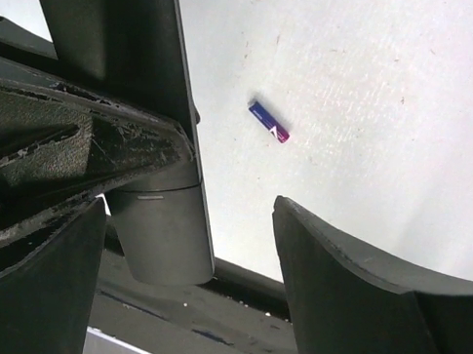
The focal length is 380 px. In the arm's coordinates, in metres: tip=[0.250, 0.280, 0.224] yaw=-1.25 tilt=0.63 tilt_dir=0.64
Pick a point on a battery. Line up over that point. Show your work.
Battery: at (257, 109)
Going straight down, the gripper lands at: (188, 204)
Gap right in the picture: about 0.015 m
Gap up in the picture: about 0.006 m
Picture right, in the arm's axes = (cos(yaw), sin(yaw)) = (cos(-1.25), sin(-1.25)) = (0.315, -0.949)
Picture up, in the arm's axes = (-sin(yaw), cos(yaw)) = (0.949, 0.315)
Move = gap right * picture right + gap up * picture up = 0.015 * (0.315, -0.949) + 0.006 * (0.949, 0.315) = (0.010, -0.012) m
Goal = tip + move = (0.250, 0.280) + (0.010, -0.012) = (0.260, 0.268) m
Distance to move = sqrt(0.010^2 + (-0.012)^2) = 0.016 m
Lined up to begin with (within 0.02 m)? 0.016 < 0.02, so yes
